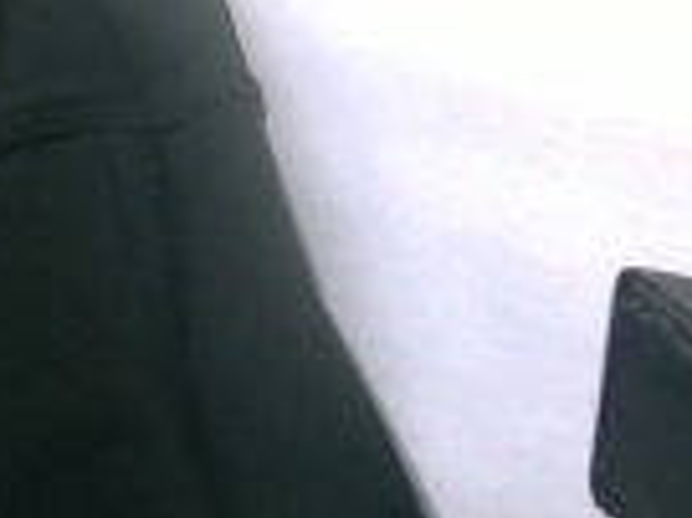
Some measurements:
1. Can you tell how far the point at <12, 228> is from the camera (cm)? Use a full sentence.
From the viewpoint of this photo, the point at <12, 228> is 15.5 cm away.
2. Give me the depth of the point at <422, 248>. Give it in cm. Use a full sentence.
Measured from the camera, the point at <422, 248> is 17.3 cm away.
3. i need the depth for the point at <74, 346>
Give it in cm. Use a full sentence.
The z-distance from the camera to the point at <74, 346> is 14.3 cm.
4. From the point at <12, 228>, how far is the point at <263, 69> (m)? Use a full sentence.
A string stretched from the point at <12, 228> to the point at <263, 69> would measure 0.056 m.
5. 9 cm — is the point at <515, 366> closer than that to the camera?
No.
